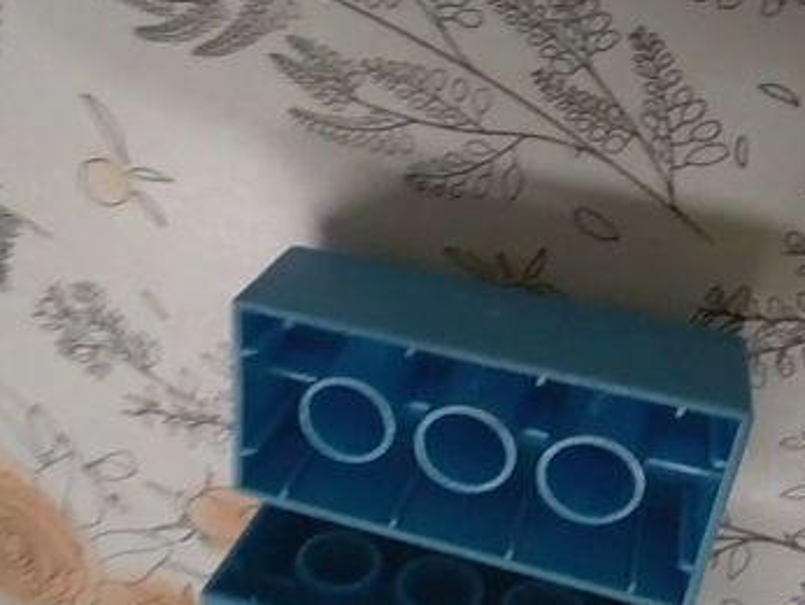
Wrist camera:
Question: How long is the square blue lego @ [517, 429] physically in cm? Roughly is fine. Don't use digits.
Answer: six centimetres

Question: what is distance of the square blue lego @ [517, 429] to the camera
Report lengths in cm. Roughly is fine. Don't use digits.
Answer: eleven centimetres

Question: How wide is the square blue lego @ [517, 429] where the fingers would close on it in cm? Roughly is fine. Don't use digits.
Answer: four centimetres

